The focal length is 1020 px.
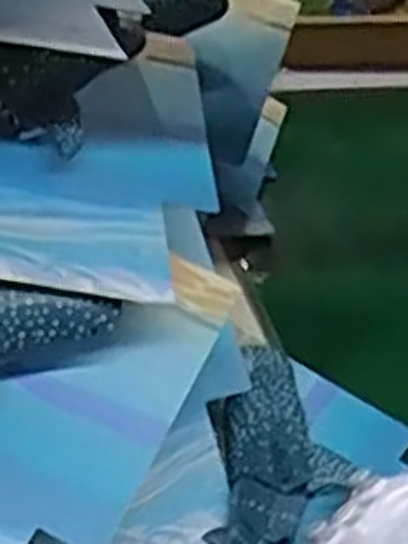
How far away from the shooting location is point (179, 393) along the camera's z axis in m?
0.570

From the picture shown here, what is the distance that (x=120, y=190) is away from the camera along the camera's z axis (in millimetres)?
607

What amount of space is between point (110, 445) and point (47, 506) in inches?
1.90

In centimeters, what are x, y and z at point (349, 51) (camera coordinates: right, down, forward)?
(16.9, -25.6, 123.9)

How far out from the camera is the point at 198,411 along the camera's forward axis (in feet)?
2.250

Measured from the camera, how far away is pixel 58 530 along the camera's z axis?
521 millimetres

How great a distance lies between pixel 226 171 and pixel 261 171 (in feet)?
0.576

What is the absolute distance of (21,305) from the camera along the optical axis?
527mm

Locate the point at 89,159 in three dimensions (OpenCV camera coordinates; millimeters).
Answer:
(-69, -68, 620)

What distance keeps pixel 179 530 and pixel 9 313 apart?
210mm

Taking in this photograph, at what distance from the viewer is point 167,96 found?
2.269 ft

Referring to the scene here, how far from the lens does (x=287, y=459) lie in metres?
0.655

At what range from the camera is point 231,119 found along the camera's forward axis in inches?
32.00

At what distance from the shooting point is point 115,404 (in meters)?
0.558

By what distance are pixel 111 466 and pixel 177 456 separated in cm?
12.9

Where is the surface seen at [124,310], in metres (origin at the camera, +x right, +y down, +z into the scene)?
(-0.045, 0.022, 0.574)

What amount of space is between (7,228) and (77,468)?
134 mm
